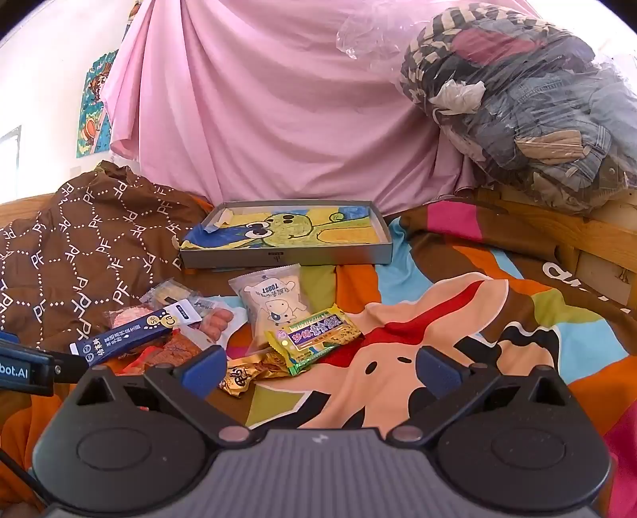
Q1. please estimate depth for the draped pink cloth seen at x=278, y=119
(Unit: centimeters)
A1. about 62.1 cm

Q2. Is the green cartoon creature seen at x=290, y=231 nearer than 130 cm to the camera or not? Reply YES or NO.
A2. YES

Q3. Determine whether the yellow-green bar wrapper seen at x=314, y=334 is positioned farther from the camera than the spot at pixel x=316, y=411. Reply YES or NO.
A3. YES

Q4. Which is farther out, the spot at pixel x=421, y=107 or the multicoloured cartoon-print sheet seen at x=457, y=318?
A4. the spot at pixel x=421, y=107

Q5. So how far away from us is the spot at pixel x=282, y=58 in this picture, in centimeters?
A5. about 57.5 cm

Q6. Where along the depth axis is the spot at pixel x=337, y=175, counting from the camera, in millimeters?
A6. about 643 mm

